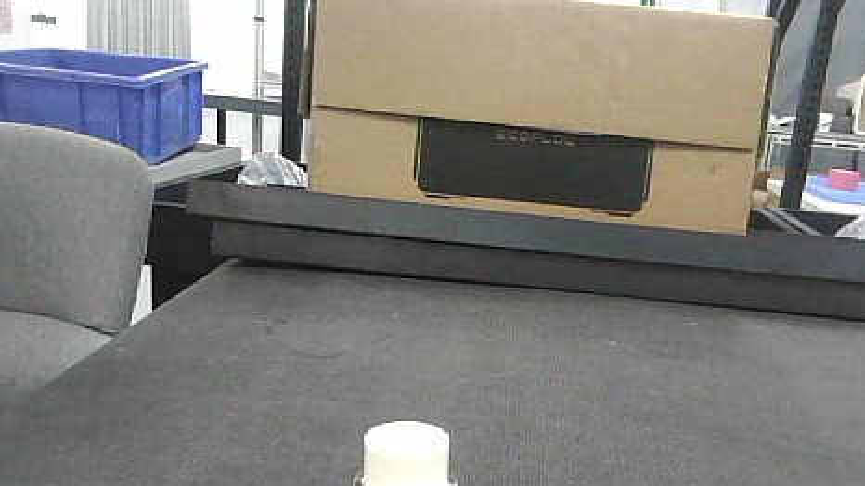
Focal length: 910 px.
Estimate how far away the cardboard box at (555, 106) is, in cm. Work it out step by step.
Real span ≈ 46.9 cm
Opposite edges: (306, 83), (759, 126)
Apparent span = √((759 − 306)² + (126 − 83)²) = 455 px
Depth = focal length × real span / apparent span = 910 × 46.9 / 455 = 93.8 cm
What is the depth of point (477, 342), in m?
0.770
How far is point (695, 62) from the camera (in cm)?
91.0
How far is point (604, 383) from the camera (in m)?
0.701
